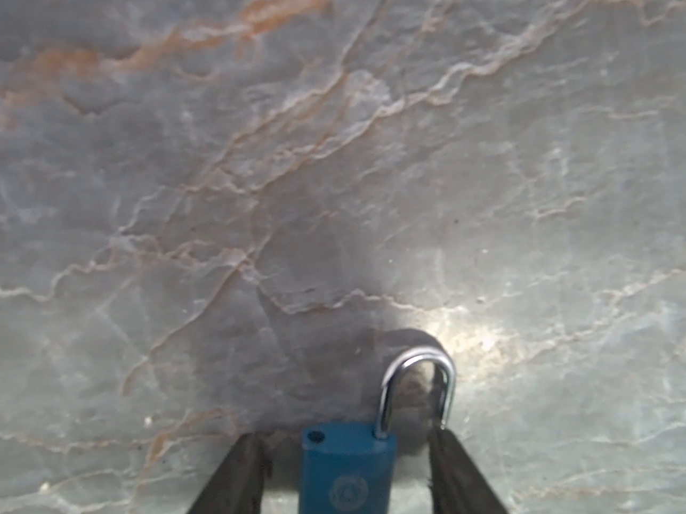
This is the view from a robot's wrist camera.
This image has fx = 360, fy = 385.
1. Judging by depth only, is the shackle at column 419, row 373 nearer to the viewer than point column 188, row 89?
Nope.
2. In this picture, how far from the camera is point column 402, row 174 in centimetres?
About 8.6 centimeters.
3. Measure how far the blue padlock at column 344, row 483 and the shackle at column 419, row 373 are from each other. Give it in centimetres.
About 3.3 centimeters.
